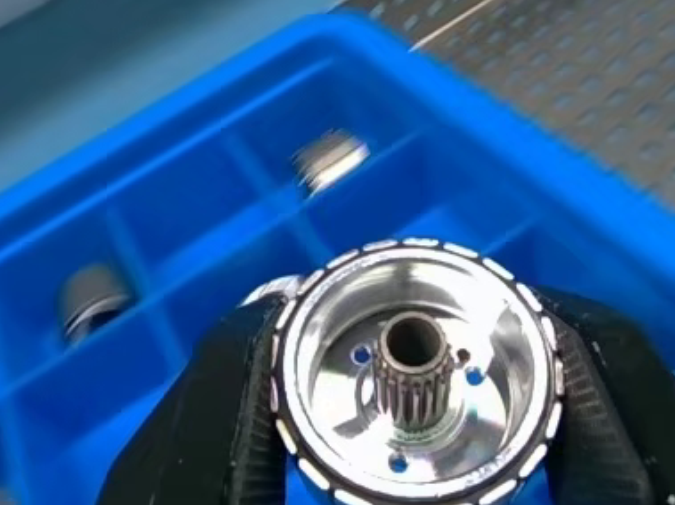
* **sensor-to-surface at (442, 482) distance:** 8.0 cm
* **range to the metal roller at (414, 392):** 8.1 cm
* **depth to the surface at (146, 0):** 47.4 cm
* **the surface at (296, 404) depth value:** 8.4 cm
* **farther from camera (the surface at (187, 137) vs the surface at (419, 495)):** The surface at (187, 137)
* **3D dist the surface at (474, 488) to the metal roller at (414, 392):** 1.2 cm
